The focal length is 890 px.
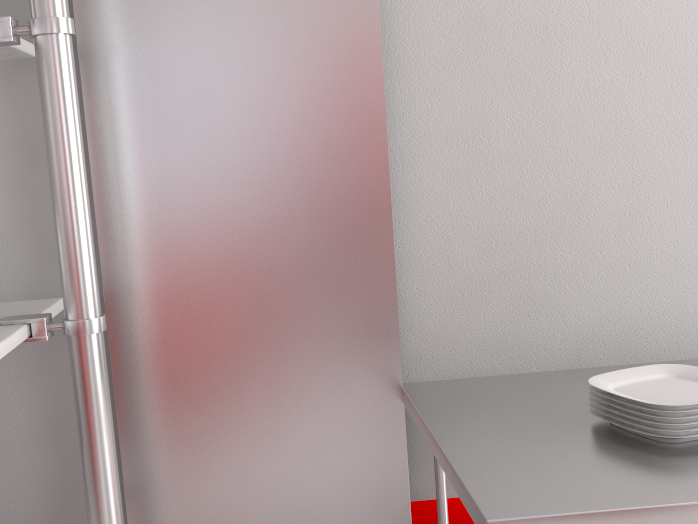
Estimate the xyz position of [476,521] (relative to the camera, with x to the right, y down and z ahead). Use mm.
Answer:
(176, 359, 1237)

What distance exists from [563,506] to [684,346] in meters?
0.91

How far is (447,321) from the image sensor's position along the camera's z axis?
1925 millimetres

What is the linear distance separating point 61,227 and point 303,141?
1.73 feet

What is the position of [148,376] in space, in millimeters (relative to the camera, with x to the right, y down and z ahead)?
(-413, 236, 1803)

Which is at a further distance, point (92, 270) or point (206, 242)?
point (206, 242)

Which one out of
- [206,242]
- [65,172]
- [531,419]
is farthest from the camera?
[206,242]

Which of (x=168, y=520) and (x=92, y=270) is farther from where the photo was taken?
(x=168, y=520)

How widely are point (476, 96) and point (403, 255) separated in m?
0.36

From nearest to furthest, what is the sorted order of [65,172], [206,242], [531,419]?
[65,172] → [531,419] → [206,242]

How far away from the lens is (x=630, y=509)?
1195mm

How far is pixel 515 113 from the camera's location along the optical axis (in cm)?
189

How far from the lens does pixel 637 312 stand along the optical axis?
1.97m

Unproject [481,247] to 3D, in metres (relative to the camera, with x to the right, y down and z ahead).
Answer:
(0.28, -0.03, 1.92)

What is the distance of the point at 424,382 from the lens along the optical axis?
1877 millimetres

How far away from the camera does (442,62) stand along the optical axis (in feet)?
6.10

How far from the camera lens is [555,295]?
194 cm

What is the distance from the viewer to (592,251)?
6.37 ft

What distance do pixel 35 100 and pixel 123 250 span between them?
360 millimetres

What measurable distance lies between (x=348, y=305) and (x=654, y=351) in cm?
69

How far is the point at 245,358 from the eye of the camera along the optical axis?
1.82m

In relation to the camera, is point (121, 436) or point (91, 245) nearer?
point (91, 245)

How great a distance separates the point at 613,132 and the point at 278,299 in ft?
2.59
